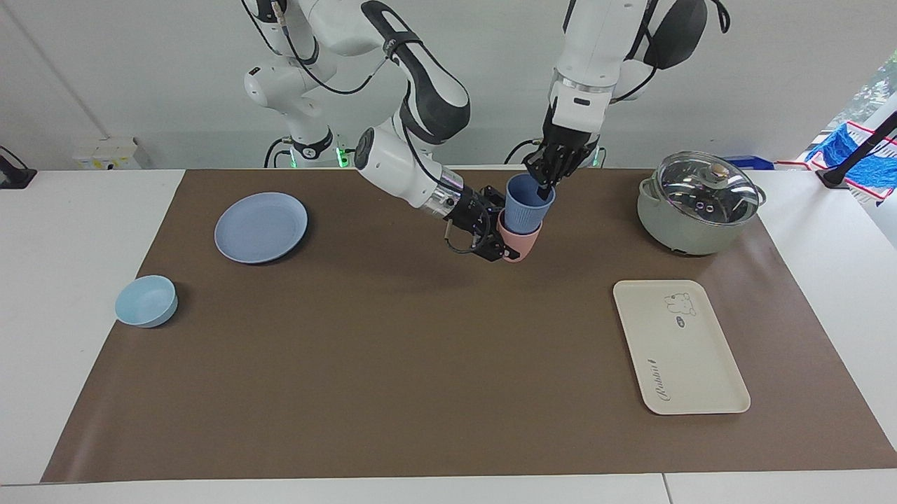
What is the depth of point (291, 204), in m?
1.137
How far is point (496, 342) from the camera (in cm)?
94.1
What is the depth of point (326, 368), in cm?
89.6
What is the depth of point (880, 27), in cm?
161.4
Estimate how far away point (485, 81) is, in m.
1.726
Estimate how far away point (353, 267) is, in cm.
104.7
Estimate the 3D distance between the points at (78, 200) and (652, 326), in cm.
148.4
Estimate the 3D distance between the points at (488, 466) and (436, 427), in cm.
11.8
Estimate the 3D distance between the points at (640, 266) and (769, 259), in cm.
33.7
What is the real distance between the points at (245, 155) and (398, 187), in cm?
155.7
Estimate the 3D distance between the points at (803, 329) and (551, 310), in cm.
57.0
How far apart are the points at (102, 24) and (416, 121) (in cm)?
149.0
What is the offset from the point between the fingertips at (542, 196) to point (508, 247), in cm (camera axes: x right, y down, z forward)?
-5.7, 9.0, 3.2
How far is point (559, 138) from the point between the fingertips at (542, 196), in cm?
14.0
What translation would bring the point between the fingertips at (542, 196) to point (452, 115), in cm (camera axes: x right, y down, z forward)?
-16.1, -11.3, -9.4
